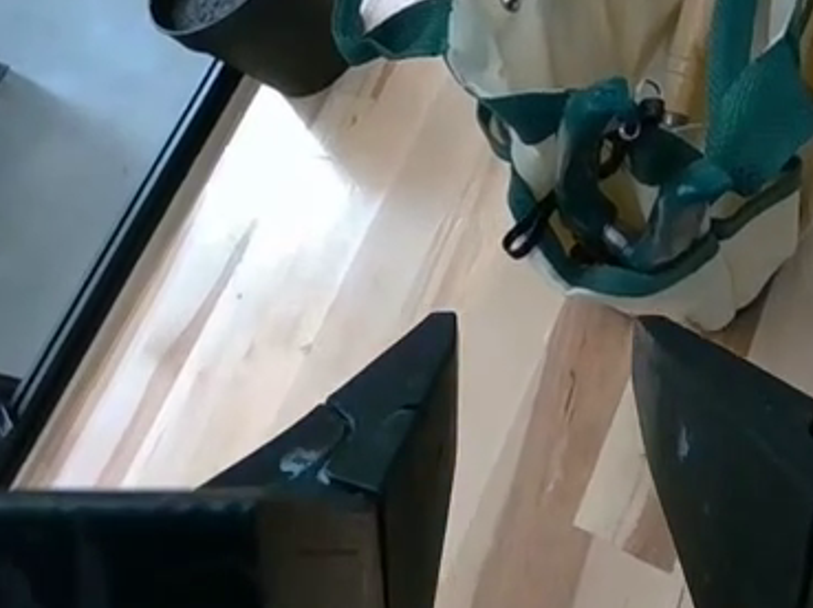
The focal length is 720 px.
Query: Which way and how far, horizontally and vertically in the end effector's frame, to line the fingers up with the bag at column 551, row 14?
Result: 1.9 centimeters to the right, then 4.0 centimeters up
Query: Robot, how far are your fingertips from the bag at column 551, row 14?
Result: Approx. 20.0 centimeters
